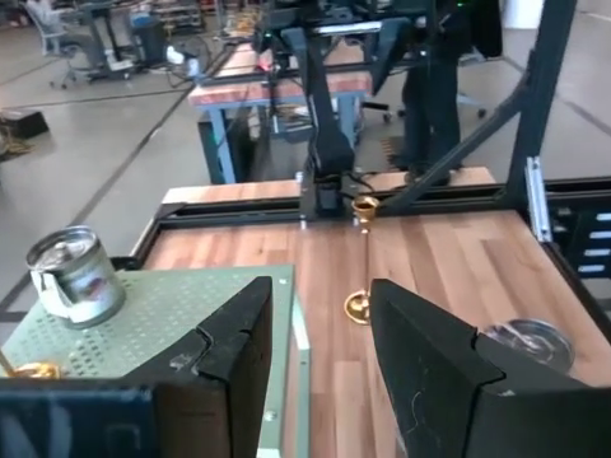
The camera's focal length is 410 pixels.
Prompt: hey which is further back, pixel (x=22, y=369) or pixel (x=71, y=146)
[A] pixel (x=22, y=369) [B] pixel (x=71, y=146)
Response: B

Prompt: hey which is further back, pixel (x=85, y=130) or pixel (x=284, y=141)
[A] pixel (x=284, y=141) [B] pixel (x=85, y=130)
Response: B

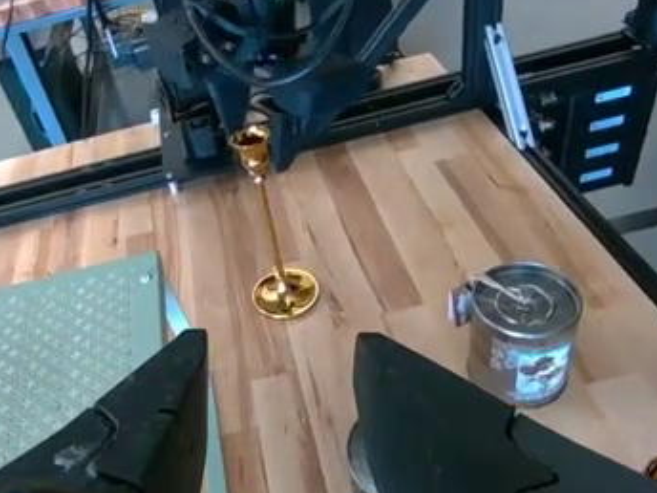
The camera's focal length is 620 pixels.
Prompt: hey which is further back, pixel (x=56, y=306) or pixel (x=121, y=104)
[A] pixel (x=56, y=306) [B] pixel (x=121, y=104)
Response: B

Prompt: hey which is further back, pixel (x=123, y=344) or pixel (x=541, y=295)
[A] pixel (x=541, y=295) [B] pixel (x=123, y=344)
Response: A

